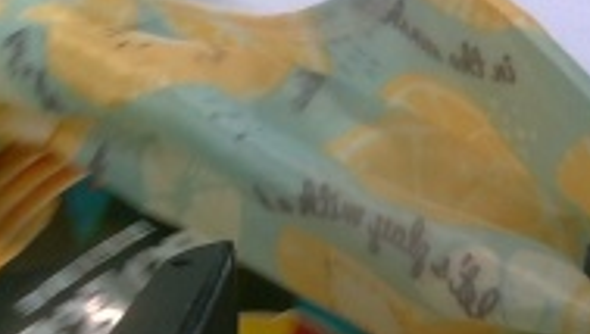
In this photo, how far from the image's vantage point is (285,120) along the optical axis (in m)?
0.130

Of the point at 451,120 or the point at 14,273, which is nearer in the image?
the point at 451,120

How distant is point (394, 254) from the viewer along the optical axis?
94 millimetres

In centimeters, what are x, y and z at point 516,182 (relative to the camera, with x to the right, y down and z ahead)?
(3.7, 0.3, 11.2)

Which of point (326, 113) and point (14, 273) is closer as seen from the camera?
point (326, 113)

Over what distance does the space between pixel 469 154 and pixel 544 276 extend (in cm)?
3.4

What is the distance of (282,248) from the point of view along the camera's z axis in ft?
0.365

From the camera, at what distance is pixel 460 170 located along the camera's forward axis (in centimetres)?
11.4

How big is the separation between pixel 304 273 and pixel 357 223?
17mm

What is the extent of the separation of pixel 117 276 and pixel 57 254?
0.062 ft

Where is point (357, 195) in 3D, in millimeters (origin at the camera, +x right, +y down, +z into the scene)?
(9, 4, 100)

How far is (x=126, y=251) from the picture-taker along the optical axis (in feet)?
0.533

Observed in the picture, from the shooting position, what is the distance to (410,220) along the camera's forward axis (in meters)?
0.095

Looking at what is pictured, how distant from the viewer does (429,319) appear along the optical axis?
9.3 cm

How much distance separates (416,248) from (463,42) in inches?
2.00

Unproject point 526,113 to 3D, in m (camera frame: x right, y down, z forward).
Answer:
(0.039, -0.009, 0.115)

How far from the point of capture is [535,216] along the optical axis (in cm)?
10.8

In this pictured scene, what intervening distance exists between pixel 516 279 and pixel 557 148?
3.2 centimetres

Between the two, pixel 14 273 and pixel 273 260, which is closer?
pixel 273 260

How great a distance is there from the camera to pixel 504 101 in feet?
0.390

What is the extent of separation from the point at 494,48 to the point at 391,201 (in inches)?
1.57
